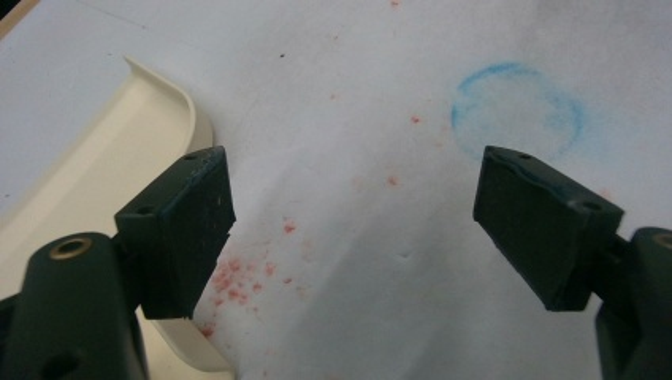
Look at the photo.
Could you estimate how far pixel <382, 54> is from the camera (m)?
0.163 meters
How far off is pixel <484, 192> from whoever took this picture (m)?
0.097 meters
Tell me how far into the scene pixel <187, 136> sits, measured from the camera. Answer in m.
0.150 meters
